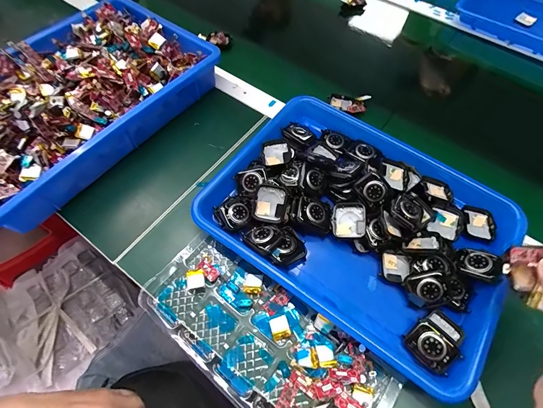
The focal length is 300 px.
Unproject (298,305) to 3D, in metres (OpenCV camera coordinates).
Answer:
(0.029, 0.109, 0.322)

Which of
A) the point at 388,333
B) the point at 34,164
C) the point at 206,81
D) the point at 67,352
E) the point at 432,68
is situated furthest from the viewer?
the point at 432,68

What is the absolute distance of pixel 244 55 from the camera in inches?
23.70

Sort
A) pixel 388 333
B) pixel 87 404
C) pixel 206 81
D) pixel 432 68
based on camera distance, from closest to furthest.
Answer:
pixel 388 333
pixel 87 404
pixel 206 81
pixel 432 68

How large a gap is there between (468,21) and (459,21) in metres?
0.021

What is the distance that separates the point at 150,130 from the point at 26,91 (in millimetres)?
181

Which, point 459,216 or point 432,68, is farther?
point 432,68

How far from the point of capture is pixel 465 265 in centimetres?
32.6

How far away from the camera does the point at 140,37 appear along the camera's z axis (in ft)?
1.476

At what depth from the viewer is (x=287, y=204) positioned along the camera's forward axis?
1.122ft

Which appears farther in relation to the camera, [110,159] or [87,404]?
[110,159]

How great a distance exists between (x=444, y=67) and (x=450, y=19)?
1.808 ft

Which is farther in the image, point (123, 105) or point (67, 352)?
point (67, 352)

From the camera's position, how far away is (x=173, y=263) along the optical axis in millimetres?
339

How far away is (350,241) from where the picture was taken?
0.342 metres

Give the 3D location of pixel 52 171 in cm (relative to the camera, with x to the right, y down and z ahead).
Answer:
(-25.1, -3.7, 34.2)

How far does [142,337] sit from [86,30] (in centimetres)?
51.5

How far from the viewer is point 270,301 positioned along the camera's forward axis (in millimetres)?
322

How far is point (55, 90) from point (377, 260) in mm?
504

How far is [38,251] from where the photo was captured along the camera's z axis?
1.126 m

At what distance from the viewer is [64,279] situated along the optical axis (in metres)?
0.896

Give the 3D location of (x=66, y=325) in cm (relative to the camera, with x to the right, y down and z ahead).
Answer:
(-55.3, 32.7, 80.7)

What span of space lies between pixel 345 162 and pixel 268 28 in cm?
126.3
